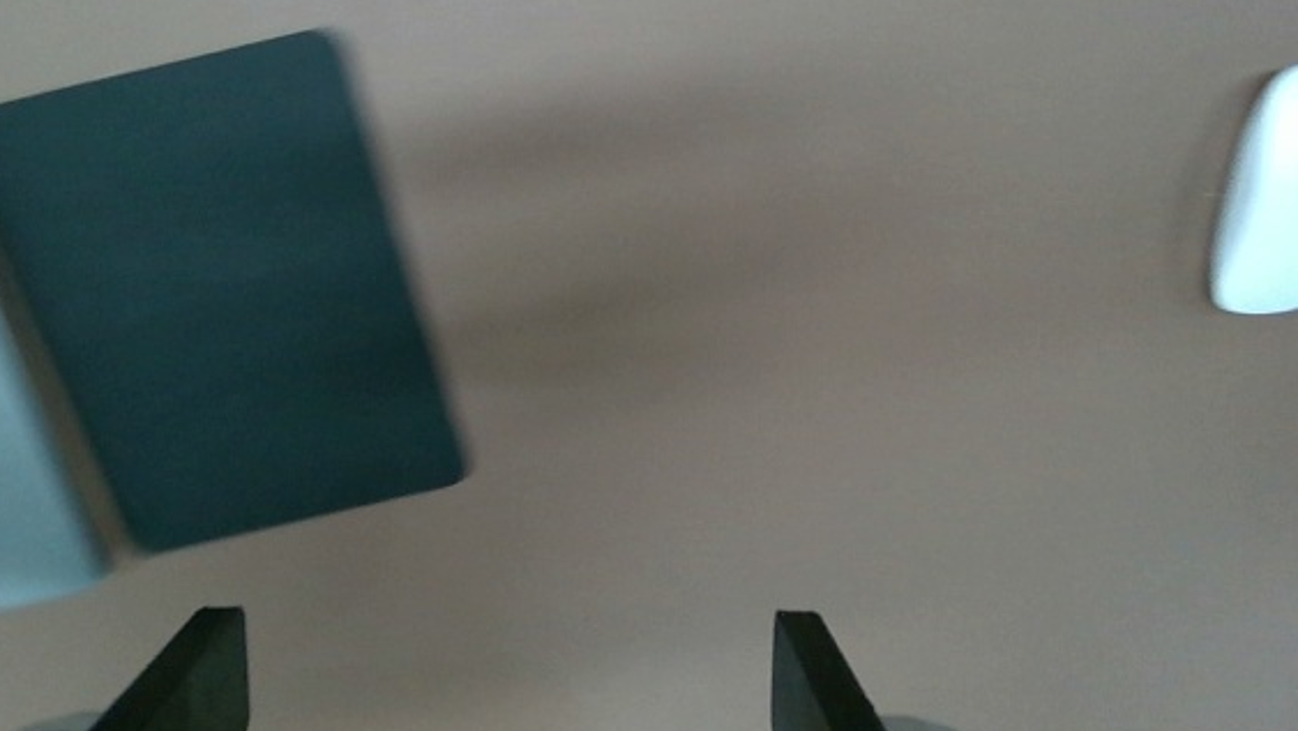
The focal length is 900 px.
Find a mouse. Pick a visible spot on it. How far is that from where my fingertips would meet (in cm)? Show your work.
Where the fingertips would meet: at (511, 631), depth ≈ 16.4 cm
Mouse: at (1257, 192), depth ≈ 38.6 cm
Forward = object depth - fingertip depth = 38.6 - 16.4 = 22.2 cm
Right of the fingertips ≈ 31.1 cm
Down from the fingertips ≈ -10.6 cm
Total distance = sqrt(forward^2 + right^2 + down^2) = sqrt(22.2^2 + 31.1^2 + (-10.6)^2) = 39.7 cm
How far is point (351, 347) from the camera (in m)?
0.390
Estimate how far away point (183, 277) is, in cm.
37.3
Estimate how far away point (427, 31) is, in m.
0.352
